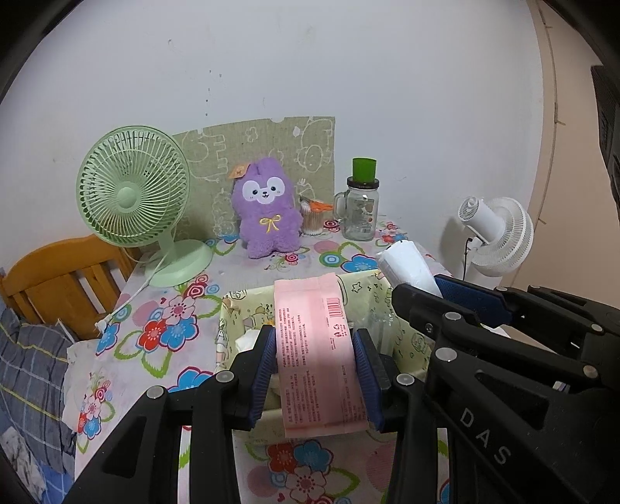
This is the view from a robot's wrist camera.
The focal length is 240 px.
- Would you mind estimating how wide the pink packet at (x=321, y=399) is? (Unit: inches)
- 1.4 in
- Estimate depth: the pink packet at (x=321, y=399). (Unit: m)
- 0.097 m
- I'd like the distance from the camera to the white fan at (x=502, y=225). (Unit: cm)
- 57.7 cm
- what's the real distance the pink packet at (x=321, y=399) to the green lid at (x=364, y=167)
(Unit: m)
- 0.466 m
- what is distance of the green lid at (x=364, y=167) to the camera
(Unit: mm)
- 458 mm
